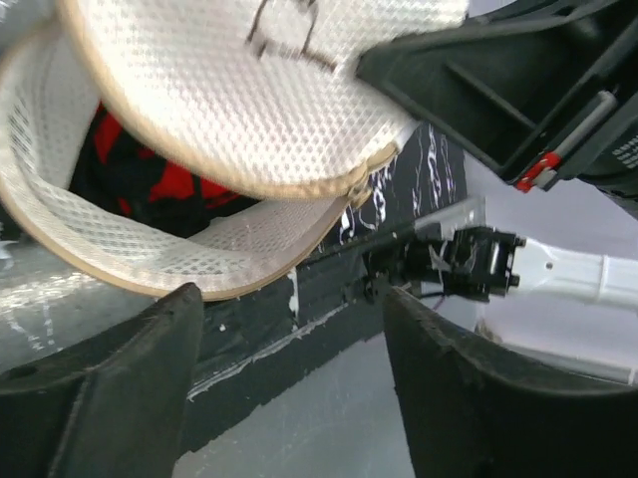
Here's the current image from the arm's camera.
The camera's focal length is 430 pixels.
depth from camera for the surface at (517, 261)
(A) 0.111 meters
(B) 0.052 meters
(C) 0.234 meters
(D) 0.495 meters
(D) 0.495 meters
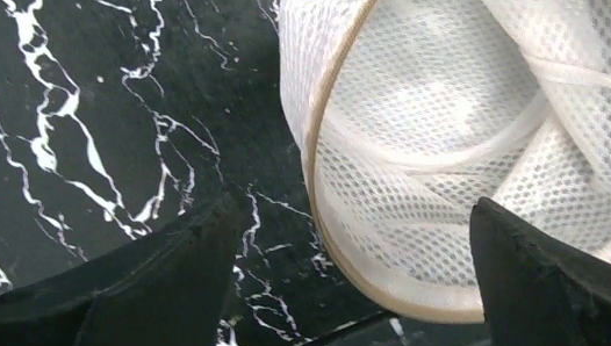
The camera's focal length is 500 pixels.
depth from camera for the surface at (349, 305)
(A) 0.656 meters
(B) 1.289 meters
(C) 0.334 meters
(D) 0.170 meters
(C) 0.334 meters
